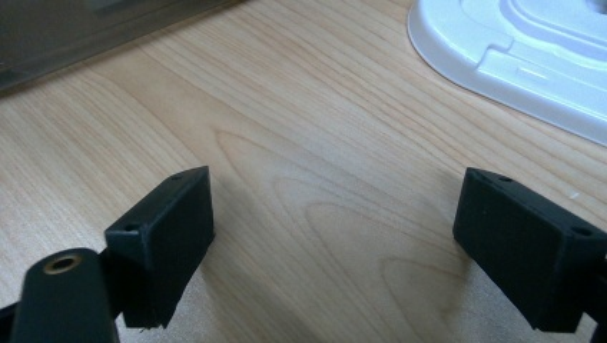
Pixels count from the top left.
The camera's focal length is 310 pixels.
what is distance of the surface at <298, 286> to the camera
94 mm
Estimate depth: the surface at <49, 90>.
131 mm
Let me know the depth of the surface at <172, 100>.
128 mm
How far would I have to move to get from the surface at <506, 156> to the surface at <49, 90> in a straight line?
186 mm
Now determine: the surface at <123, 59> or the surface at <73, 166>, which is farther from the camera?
the surface at <123, 59>
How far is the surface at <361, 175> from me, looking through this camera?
111 mm
